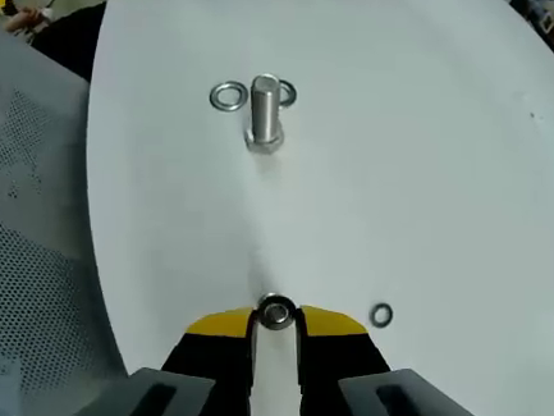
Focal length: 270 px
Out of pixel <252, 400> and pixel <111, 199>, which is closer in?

pixel <252, 400>

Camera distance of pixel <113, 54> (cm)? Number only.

25.3

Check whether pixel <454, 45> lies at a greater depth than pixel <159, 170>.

Yes.

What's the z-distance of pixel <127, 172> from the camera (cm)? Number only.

20.6

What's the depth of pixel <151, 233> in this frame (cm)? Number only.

19.2

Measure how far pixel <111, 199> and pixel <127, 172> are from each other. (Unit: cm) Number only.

2.7

